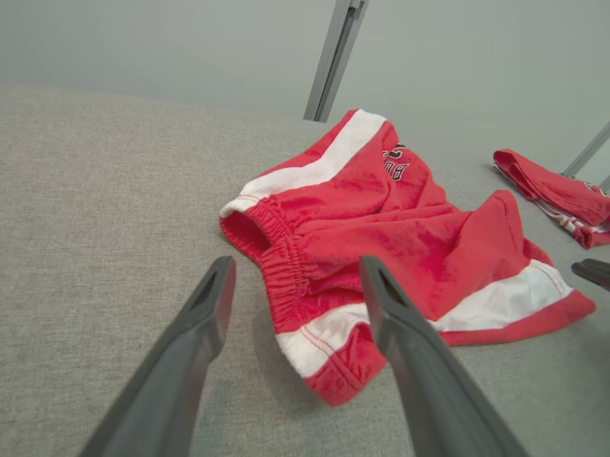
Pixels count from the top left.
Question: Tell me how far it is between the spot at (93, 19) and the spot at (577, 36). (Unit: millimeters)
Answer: That's roughly 1119 millimeters.

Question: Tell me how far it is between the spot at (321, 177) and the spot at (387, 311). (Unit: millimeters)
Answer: That's roughly 231 millimeters.

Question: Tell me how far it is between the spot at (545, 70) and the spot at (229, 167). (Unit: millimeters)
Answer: That's roughly 993 millimeters.

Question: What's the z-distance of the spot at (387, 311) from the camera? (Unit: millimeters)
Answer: About 79 millimeters.

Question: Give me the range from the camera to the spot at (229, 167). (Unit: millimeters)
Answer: Somewhere near 291 millimeters.

